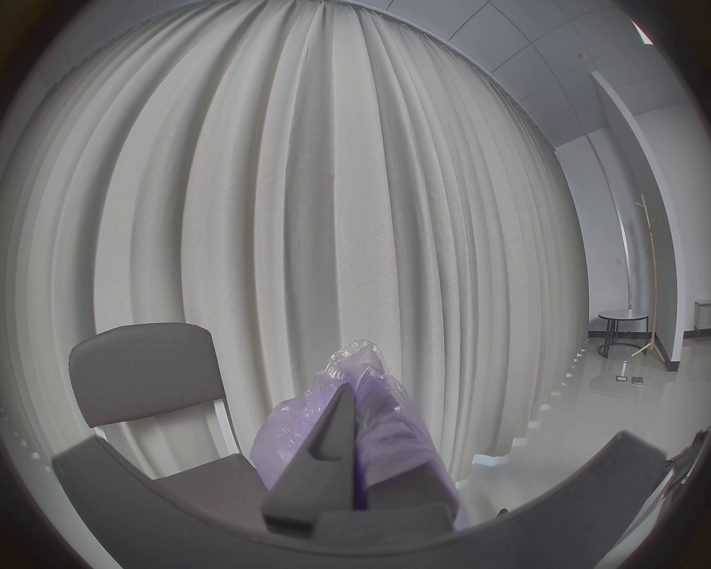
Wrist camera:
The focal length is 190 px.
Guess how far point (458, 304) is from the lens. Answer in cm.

42.7

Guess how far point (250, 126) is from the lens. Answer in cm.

36.9

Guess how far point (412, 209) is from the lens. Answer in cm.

43.3

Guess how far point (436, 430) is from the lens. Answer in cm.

43.3

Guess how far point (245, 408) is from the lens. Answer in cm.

33.5

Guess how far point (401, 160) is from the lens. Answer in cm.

43.8

